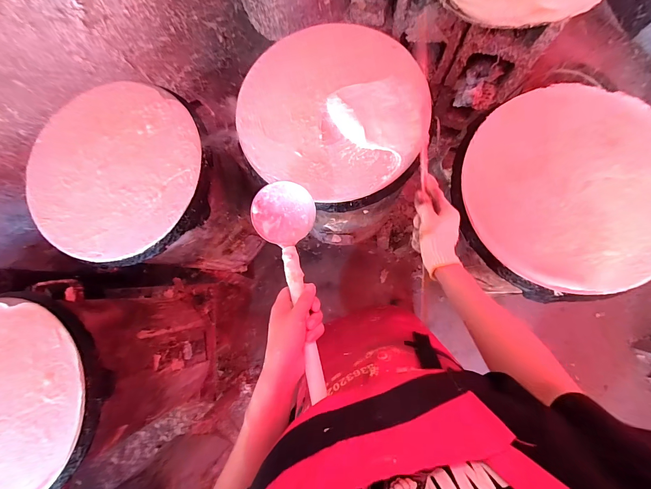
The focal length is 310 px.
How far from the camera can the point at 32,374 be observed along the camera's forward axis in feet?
1.851

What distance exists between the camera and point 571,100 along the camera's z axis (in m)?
0.572

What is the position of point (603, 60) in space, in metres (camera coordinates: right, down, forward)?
(1.243, -0.821, 1.401)

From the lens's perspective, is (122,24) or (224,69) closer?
(122,24)

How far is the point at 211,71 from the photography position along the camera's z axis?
1.347 m

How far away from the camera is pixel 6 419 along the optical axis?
1.747ft

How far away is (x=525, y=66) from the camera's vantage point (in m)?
0.851

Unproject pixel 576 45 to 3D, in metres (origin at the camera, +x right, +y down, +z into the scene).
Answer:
(1.126, -0.892, 1.404)

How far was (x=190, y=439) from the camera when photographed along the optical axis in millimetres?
1043

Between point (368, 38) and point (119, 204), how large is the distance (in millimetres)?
601

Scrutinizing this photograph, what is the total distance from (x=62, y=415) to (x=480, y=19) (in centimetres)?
108.8

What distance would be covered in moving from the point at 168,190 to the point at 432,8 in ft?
2.666

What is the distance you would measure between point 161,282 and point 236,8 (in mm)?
1200

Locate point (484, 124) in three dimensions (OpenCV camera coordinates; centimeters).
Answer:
(29.8, -22.4, 58.5)

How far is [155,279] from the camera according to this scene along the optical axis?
4.842 ft

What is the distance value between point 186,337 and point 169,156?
1.732ft

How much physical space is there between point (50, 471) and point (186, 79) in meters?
1.335

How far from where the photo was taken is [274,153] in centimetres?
61.5

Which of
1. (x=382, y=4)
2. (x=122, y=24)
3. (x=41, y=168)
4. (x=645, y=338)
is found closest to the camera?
(x=41, y=168)

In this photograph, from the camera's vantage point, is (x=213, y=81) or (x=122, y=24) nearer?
(x=122, y=24)

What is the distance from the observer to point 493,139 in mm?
575

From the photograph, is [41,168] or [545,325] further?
[545,325]

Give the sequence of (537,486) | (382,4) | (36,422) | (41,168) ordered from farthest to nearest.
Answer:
1. (382,4)
2. (41,168)
3. (36,422)
4. (537,486)
